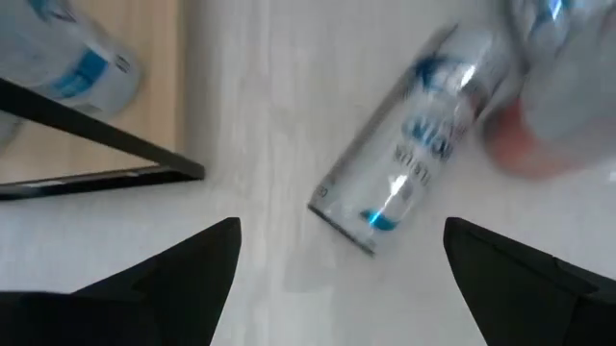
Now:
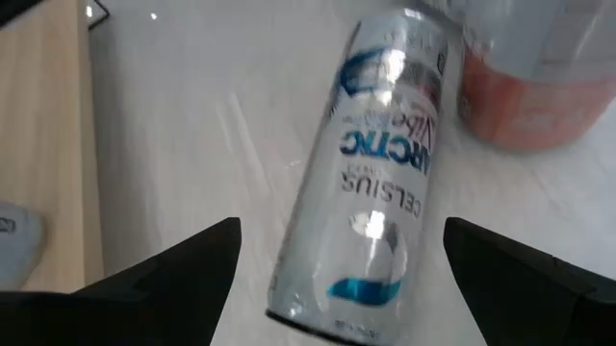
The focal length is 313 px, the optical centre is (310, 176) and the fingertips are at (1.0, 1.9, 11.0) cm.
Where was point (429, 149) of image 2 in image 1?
[454, 149]
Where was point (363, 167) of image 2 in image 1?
[412, 147]
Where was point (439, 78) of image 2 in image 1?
[488, 99]
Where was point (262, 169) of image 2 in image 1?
[330, 107]
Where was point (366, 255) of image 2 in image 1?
[386, 198]
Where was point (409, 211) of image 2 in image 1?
[423, 185]
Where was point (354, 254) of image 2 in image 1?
[381, 196]
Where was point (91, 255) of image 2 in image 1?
[177, 120]
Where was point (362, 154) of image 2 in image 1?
[415, 138]
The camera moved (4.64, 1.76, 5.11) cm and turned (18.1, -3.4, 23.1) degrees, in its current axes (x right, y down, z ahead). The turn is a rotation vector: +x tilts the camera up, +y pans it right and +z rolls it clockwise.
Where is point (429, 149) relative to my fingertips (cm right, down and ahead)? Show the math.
Match in image 1: (454, 149)
Lens distortion: small
Without the rotation = (454, 149) rotated by (-18.1, 3.4, -23.1) degrees = (473, 187)
Disparity in x = 473 - 429 = 44 px
Pixels from centre = 473 - 310 = 163 px
Depth = (focal length × move right - pixels from centre × move ahead) / disparity = (313 × 4.64 - 163 × 5.11) / 44 = (1452.32 - 832.93) / 44 = 619.39 / 44 = 14.1 cm
Right of the camera = (x - centre x) × depth / focal length = (429 - 310) × 14.1 / 313 = 5.4 cm
Down from the camera = (y - centre y) × depth / focal length = (149 - 176) × 14.1 / 313 = -1.2 cm
Offset = (right, down, depth) - fingertips = (5.4, -1.2, 14.1) - (1.0, 1.9, 11.0) = (4.4, -3.1, 3.1) cm
Between the fingers? no
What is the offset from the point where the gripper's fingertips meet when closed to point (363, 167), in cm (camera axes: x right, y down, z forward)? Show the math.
Match in image 1: (412, 147)
Lens distortion: small
Without the rotation = (412, 147) rotated by (-18.1, 3.4, -23.1) degrees = (432, 202)
Disparity in x = 432 - 363 = 69 px
Pixels from centre = 432 - 310 = 122 px
Depth = (focal length × move right - pixels from centre × move ahead) / disparity = (313 × 4.64 - 122 × 5.11) / 69 = (1452.32 - 623.42) / 69 = 828.9 / 69 = 12.0 cm
Right of the camera = (x - centre x) × depth / focal length = (363 - 310) × 12.0 / 313 = 2.0 cm
Down from the camera = (y - centre y) × depth / focal length = (167 - 176) × 12.0 / 313 = -0.3 cm
Offset = (right, down, depth) - fingertips = (2.0, -0.3, 12.0) - (1.0, 1.9, 11.0) = (1.0, -2.2, 1.0) cm
Between the fingers? no
